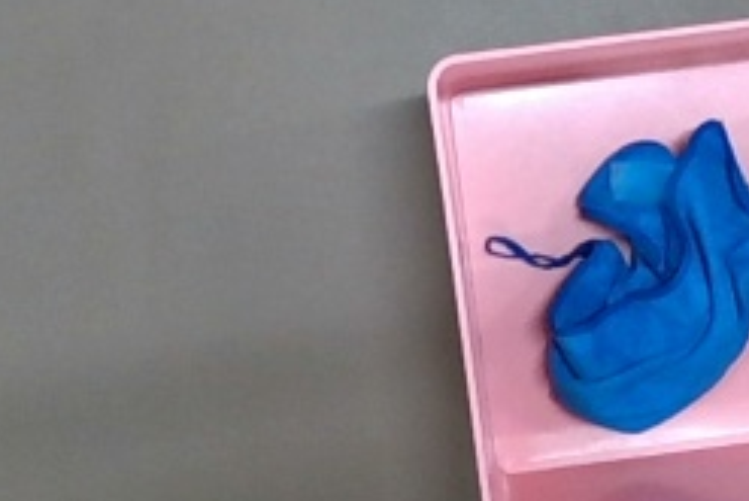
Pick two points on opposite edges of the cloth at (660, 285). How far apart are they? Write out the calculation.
Physical size ≈ 13.1 cm
Edges: (588, 181), (724, 378)
Size in the image = √((724 - 588)² + (378 - 181)²) = 239 px
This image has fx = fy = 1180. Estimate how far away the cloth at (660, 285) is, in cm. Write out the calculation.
Distance from the camera = focal length × physical size / size in the image = 1180 × 13.1 / 239 = 64.7 cm
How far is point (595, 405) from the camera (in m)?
0.646
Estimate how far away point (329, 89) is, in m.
0.644
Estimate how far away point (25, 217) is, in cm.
65.2
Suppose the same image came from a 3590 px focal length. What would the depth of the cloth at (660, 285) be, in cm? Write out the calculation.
Distance from the camera = focal length × physical size / size in the image = 3590 × 13.1 / 239 = 196.8 cm
